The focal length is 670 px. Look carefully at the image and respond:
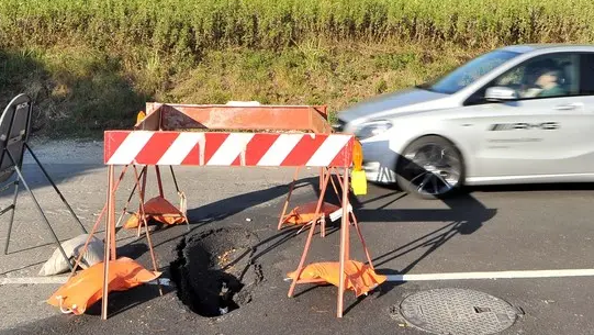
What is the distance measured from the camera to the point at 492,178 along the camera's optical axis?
24.7ft

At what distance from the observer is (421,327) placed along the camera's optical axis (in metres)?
4.27

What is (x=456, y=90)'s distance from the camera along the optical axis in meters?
7.78

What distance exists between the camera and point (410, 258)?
5.57 metres

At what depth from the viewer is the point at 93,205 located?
721 centimetres

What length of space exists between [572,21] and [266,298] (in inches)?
531

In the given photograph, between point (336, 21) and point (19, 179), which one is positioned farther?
point (336, 21)

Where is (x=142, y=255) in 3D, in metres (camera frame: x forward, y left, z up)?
(5.61, 1.29, -0.73)

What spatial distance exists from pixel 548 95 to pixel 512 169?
3.08 feet

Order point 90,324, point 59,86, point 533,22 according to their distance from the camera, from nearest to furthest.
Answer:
1. point 90,324
2. point 59,86
3. point 533,22

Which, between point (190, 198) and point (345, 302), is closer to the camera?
point (345, 302)

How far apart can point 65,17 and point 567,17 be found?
36.8 ft

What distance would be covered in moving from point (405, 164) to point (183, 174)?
302cm

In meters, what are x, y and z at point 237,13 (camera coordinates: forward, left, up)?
(14.58, 1.29, 3.34)

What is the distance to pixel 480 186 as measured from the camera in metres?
7.97

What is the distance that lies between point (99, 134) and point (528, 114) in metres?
7.37

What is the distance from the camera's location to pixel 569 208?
282 inches

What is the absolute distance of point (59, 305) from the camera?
4346 mm

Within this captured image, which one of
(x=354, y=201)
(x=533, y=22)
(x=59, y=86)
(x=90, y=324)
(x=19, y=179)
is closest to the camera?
(x=90, y=324)

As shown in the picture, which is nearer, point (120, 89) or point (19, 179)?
point (19, 179)

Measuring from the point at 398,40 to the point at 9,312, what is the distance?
40.6 feet

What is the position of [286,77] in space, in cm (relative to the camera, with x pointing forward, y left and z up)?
(1406, 23, 188)

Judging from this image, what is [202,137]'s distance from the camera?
14.2ft
